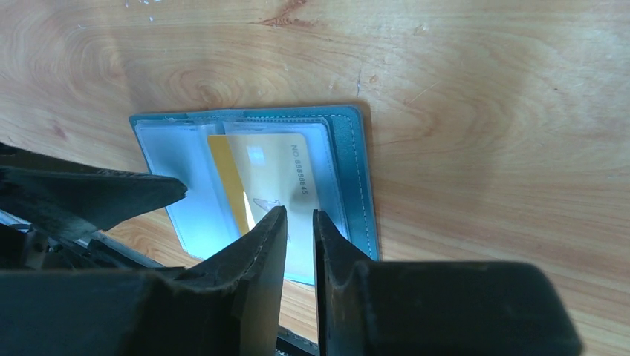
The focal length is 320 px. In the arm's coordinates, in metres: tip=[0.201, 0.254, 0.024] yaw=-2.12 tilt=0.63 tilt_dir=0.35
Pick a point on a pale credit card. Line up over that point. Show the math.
Pale credit card: pixel (263, 162)
Where the gripper would land: (304, 209)
Error right in the image ~ -0.021 m
Error up in the image ~ 0.020 m
Image right, in the arm's axes = (cos(yaw), sin(yaw)) = (cos(-2.12), sin(-2.12)) = (-0.522, -0.853)
Image up, in the arm's axes = (-sin(yaw), cos(yaw)) = (0.853, -0.522)
Move = error right * image right + error up * image up = -0.021 * (-0.522, -0.853) + 0.020 * (0.853, -0.522) = (0.028, 0.007) m
New position = tip + move = (0.201, 0.254) + (0.028, 0.007) = (0.229, 0.261) m
Length of the move = sqrt(0.028**2 + 0.007**2) = 0.029 m
Lined up already (within 0.02 m)? 0.029 >= 0.02, so no
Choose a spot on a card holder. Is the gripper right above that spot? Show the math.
Card holder: pixel (204, 147)
Where the gripper would land: (304, 209)
Error right in the image ~ -0.061 m
Error up in the image ~ 0.020 m
Image right, in the arm's axes = (cos(yaw), sin(yaw)) = (cos(-2.12), sin(-2.12)) = (-0.522, -0.853)
Image up, in the arm's axes = (-sin(yaw), cos(yaw)) = (0.853, -0.522)
Move = error right * image right + error up * image up = -0.061 * (-0.522, -0.853) + 0.020 * (0.853, -0.522) = (0.049, 0.042) m
New position = tip + move = (0.201, 0.254) + (0.049, 0.042) = (0.250, 0.296) m
Length of the move = sqrt(0.049**2 + 0.042**2) = 0.065 m
Lined up (within 0.02 m)? 0.065 >= 0.02, so no
